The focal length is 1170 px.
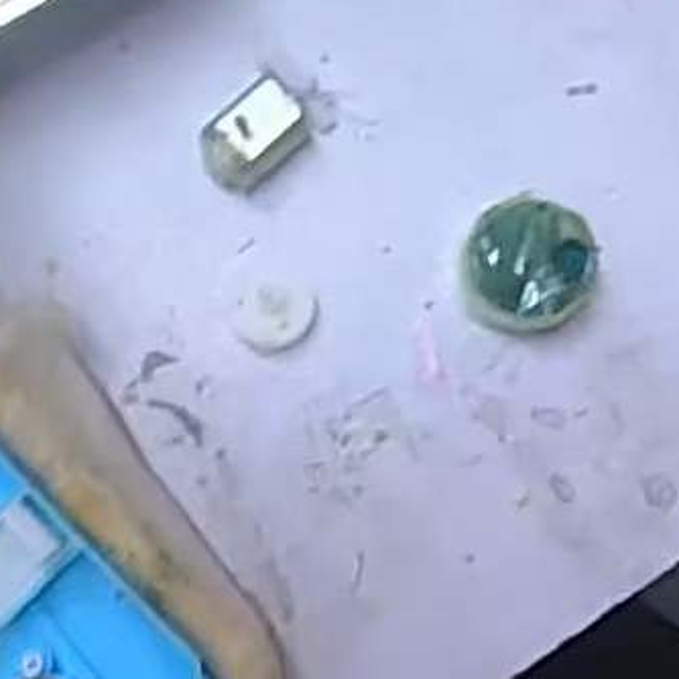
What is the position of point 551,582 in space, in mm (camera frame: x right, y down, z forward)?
(54, 62, 306)

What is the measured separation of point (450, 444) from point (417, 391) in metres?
0.016

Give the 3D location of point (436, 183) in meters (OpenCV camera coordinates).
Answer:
(0.026, -0.042, 0.316)

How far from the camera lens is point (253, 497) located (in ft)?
1.006

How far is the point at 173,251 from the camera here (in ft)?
1.013

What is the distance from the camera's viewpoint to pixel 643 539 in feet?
1.008

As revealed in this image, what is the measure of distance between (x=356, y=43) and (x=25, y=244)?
0.104m

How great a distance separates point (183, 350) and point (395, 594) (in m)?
0.084

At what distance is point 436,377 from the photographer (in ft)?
1.019

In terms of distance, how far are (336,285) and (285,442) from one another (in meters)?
0.044

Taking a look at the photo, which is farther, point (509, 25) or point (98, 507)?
point (509, 25)

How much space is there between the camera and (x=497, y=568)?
1.002 ft

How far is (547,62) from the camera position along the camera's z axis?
0.320 meters

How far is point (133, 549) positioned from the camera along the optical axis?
26.1cm

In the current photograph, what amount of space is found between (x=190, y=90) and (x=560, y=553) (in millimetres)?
156

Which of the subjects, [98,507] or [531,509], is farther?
[531,509]

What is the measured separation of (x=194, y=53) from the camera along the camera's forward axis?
314 millimetres

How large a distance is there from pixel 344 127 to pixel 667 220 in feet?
0.293

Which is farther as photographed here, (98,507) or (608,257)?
(608,257)

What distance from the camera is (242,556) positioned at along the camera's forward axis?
0.304 m

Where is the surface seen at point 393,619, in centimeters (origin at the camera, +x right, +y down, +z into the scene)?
(1.4, 7.2, 30.3)
